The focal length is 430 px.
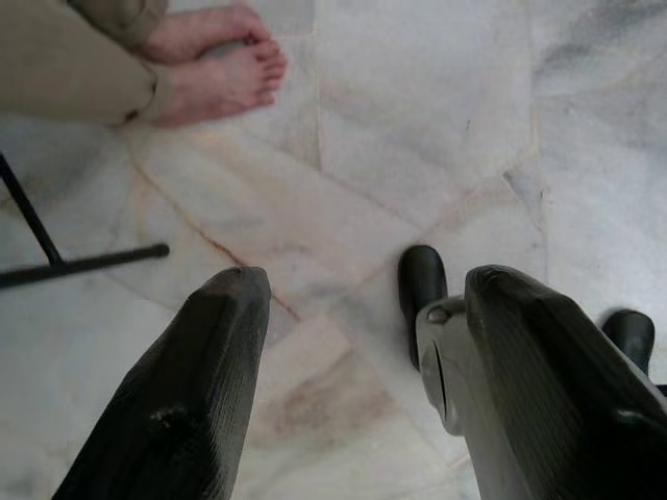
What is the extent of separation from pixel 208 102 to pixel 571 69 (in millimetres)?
551

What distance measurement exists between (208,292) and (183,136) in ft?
2.213

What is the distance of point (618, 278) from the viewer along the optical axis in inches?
24.92

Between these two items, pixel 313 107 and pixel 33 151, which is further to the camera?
pixel 33 151

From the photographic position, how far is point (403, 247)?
65.6 centimetres

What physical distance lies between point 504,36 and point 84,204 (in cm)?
73.7

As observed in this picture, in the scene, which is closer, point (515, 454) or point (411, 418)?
point (515, 454)

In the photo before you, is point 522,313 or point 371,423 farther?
point 371,423

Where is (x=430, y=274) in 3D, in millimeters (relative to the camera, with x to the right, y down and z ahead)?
(137, 33, 623)

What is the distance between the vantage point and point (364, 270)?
26.04 inches

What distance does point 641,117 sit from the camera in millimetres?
629

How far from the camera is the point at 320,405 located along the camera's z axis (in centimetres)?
67.2

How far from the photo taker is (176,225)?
69.0 centimetres

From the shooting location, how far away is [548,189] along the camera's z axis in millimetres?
638

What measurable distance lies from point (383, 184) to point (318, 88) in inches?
7.23

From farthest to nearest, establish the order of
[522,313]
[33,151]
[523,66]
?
[33,151] > [523,66] > [522,313]

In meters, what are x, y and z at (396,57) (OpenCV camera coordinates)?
(0.090, -0.301, 0.651)

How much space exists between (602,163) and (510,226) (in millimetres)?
167

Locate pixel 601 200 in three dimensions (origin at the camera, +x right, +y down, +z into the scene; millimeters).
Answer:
(397, -78, 633)

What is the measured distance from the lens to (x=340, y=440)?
0.672 m

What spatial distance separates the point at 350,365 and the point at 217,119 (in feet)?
1.462

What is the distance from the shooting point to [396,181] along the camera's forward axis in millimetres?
654

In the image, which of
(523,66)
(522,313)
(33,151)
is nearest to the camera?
(522,313)
